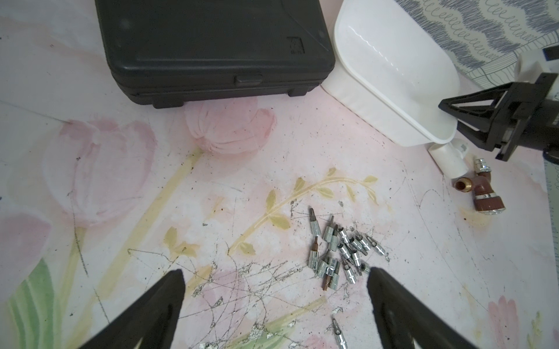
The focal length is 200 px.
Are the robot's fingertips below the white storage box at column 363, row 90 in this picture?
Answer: Yes
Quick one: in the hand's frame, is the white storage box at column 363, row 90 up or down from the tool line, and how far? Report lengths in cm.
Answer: Up 6cm
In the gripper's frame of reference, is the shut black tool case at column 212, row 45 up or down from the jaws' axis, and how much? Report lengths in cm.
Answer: Up 10cm
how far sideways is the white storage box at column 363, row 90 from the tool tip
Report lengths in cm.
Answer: Right 12cm
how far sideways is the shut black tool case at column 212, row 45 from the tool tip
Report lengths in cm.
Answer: Left 6cm
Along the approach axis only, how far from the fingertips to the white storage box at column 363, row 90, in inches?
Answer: 9in
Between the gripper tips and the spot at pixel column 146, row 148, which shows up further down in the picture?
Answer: The gripper tips
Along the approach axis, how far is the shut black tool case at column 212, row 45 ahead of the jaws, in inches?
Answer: 6in
